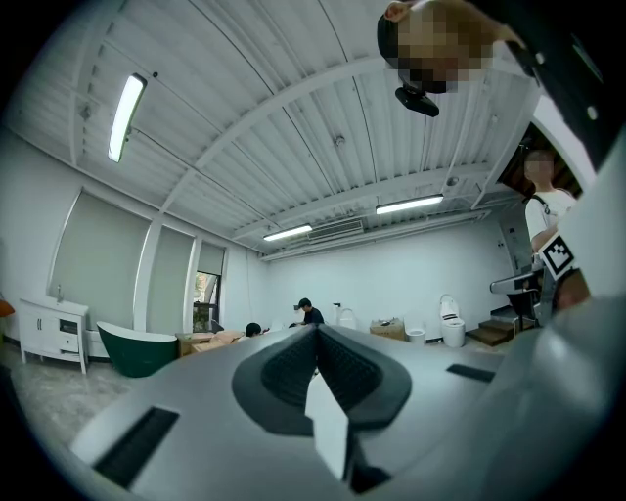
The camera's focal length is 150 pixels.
Q1. what is distance of pixel (323, 124) to the camera
Answer in a sentence.
A1. It's about 1.28 metres away.

Q2. From the camera's point of view, is pixel (440, 175) or pixel (249, 261) farther away? Answer in a sentence.
A2. Pixel (249, 261) lies farther out.

Q3. What depth would a depth sensor at the camera report for pixel (212, 145)? Tell me briefly.
A3. 1.21 metres.

